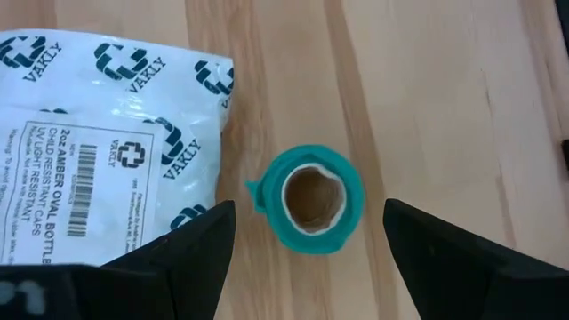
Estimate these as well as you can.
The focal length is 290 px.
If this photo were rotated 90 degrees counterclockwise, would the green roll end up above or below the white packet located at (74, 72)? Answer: above
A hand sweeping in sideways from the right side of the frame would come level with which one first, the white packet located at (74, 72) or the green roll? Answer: the green roll
